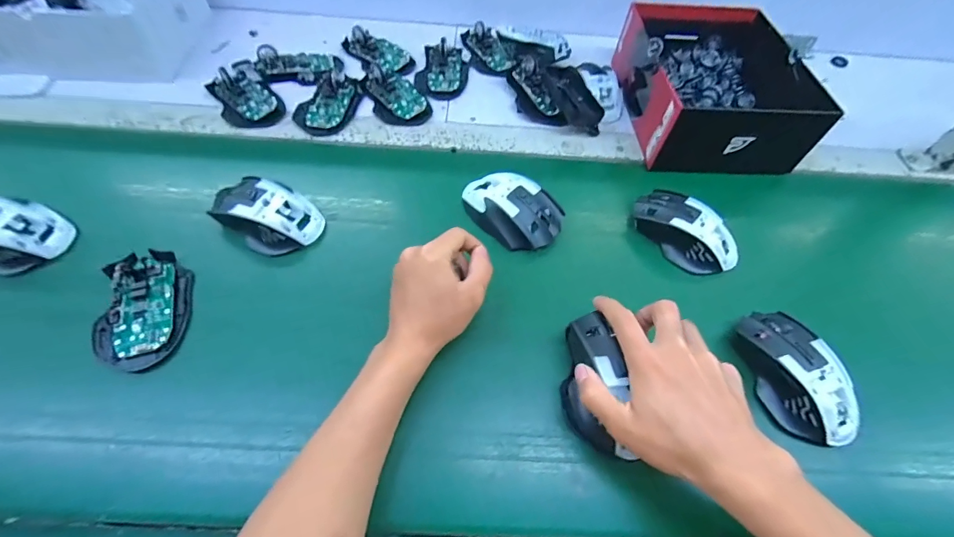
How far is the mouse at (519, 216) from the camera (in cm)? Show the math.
Endpoints: (473, 181), (553, 242)
True span ≈ 11.0 cm
Span in pixels = √((553 - 473)² + (242 - 181)²) = 101 px
Focal length ≈ 410 px
Distance from the camera = focal length · true span / span in pixels = 410 · 11.0 / 101 = 44.7 cm
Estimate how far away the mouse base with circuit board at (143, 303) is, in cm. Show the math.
Endpoints: (149, 248), (149, 370)
True span ≈ 11.0 cm
Span in pixels = 370 - 248 = 122 px
Distance from the camera = focal length · true span / span in pixels = 410 · 11.0 / 122 = 37.0 cm
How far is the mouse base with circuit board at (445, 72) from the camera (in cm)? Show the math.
Endpoints: (442, 37), (442, 100)
True span ≈ 8.9 cm
Span in pixels = 100 - 37 = 63 px
Distance from the camera = focal length · true span / span in pixels = 410 · 8.9 / 63 = 57.9 cm
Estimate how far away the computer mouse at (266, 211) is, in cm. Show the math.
Endpoints: (232, 185), (307, 247)
True span ≈ 10.0 cm
Span in pixels = √((307 - 232)² + (247 - 185)²) = 97 px
Distance from the camera = focal length · true span / span in pixels = 410 · 10.0 / 97 = 42.3 cm
